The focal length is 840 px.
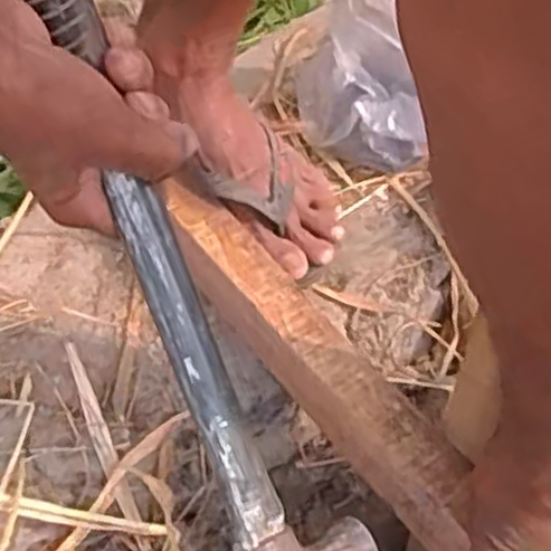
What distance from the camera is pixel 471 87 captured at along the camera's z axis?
0.250 m

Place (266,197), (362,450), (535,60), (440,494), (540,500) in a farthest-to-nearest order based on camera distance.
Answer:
(266,197) > (362,450) > (440,494) > (540,500) > (535,60)

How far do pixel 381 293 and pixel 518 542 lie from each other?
0.851ft

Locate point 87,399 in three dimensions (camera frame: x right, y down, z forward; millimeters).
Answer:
(-131, 87, 579)

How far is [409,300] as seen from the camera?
0.683 m

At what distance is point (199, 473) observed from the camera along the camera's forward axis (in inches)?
24.70

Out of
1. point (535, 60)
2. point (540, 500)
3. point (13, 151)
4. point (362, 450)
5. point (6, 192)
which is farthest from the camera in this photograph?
point (6, 192)

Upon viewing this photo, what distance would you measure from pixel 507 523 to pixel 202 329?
0.192 m

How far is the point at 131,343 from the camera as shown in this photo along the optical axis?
25.27 inches

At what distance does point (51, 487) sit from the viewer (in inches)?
22.60

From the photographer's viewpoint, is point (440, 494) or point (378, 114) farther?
point (378, 114)

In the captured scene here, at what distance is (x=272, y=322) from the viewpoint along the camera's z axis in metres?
0.586

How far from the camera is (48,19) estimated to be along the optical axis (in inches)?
15.44

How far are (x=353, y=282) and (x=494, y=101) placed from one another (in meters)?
0.435

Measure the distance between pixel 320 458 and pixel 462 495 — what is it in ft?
0.600

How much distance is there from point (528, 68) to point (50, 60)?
0.216m

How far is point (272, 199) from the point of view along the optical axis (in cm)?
66.7

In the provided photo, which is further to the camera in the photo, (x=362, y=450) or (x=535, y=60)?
(x=362, y=450)

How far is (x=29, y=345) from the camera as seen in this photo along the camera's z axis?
0.652 m

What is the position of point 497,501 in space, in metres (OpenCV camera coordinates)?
(0.115, 0.117, 0.436)

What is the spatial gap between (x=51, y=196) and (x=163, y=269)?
64 millimetres

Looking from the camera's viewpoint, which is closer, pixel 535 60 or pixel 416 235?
pixel 535 60

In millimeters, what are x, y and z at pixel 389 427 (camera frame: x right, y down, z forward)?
(72, 96, 534)
